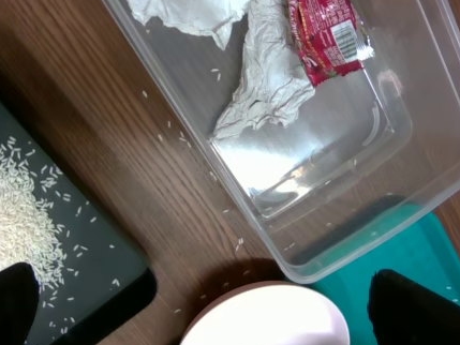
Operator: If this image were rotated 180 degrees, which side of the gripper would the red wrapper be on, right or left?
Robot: Left
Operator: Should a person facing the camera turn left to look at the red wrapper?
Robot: Yes
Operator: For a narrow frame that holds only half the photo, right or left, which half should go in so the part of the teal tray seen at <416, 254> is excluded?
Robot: Left
